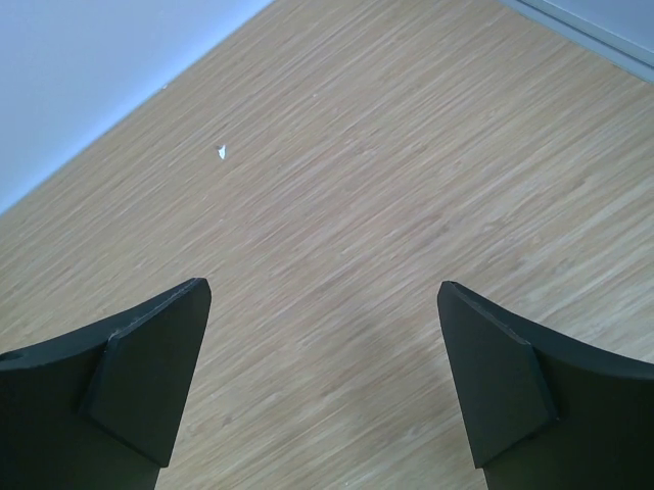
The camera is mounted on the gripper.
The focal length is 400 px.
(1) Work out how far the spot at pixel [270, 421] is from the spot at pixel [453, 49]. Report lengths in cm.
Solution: My estimate is 35.0 centimetres.
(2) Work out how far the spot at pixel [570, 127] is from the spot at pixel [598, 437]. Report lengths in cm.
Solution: My estimate is 28.2 centimetres.
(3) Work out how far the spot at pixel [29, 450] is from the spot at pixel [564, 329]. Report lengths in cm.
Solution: My estimate is 25.0 centimetres.
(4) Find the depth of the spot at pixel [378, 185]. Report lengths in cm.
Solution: Around 33.0 centimetres.
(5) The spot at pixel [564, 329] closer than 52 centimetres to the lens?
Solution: yes
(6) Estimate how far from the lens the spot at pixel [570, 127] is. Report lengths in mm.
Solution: The depth is 284 millimetres.
